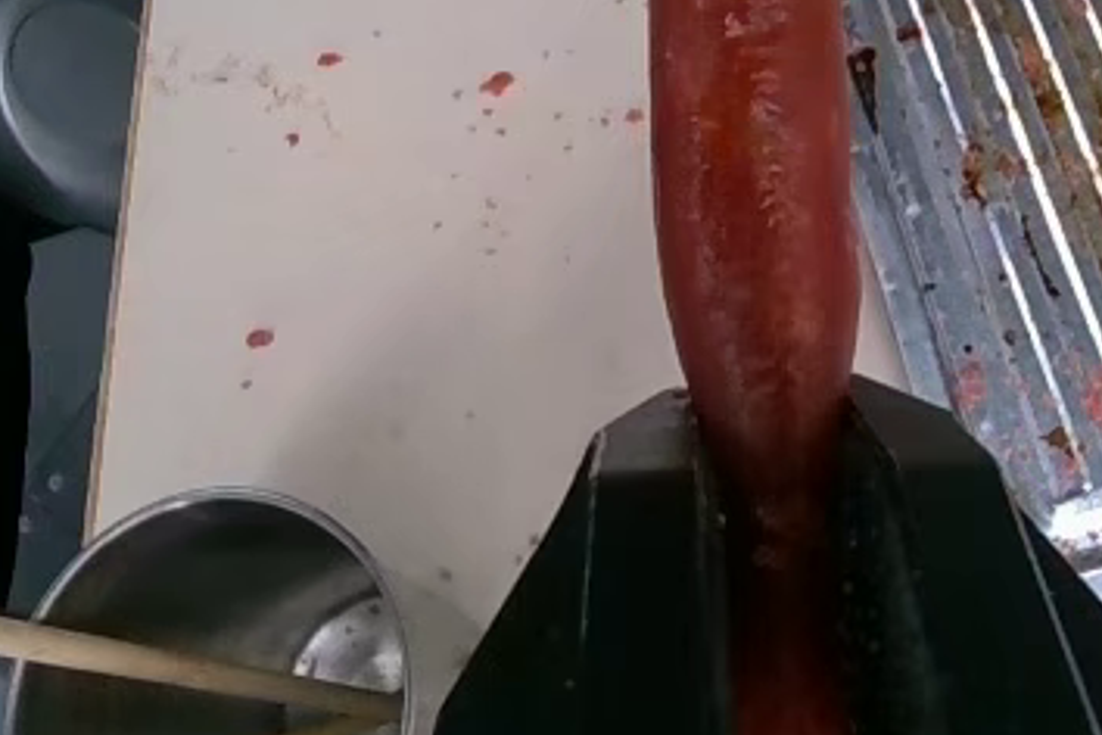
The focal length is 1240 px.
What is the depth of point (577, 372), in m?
0.279
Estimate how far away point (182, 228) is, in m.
0.308
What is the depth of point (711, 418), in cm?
8.7
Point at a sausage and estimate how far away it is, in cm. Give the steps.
Pixel: (751, 135)
Endpoints: (657, 236), (853, 228)
Size in pixels = sqrt((853 - 657)**2 + (236 - 228)**2) = 196 px
Physical size ~ 1.4 cm
Distance = focal length * physical size / size in pixels = 1240 * 1.4 / 196 = 8.9 cm
